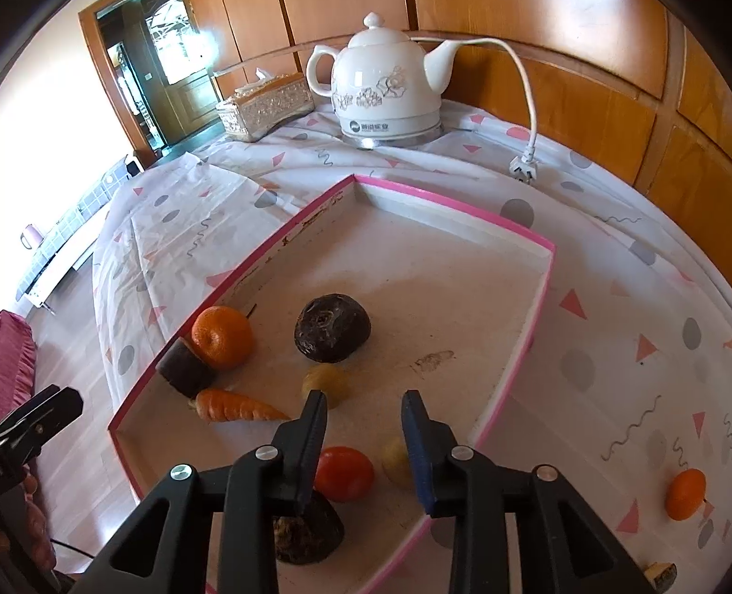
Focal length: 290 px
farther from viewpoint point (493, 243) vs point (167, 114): Point (167, 114)
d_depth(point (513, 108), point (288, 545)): 21.8 cm
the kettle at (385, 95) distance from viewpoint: 28.8 cm
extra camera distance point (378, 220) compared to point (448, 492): 18.5 cm
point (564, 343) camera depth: 16.2 cm
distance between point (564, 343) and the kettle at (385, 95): 32.3 cm
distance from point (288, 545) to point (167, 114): 458.8 cm
